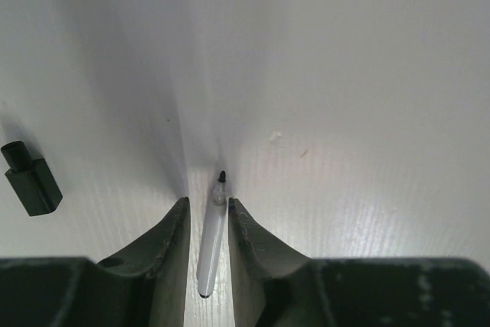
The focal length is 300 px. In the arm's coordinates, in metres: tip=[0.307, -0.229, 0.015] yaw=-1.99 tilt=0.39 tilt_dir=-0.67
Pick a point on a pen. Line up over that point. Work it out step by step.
Pen: pixel (215, 215)
Spot straight below the gripper: (208, 198)
Offset right in the image ≈ 0.004 m
Offset up in the image ≈ -0.011 m
Image right, in the arm's axes = (cos(yaw), sin(yaw)) = (cos(-1.99), sin(-1.99)) = (-0.407, -0.913)
Image up, in the arm's axes = (-sin(yaw), cos(yaw)) = (0.913, -0.407)
Move = offset right · image right + offset up · image up = 0.004 · (-0.407, -0.913) + (-0.011) · (0.913, -0.407) = (-0.012, 0.001) m
New position = tip + move = (0.307, -0.229) + (-0.012, 0.001) = (0.295, -0.228) m
Distance to move = √((-0.012)² + 0.001²) = 0.012 m
Lined up already (within 0.02 m)? 0.012 < 0.02, so yes
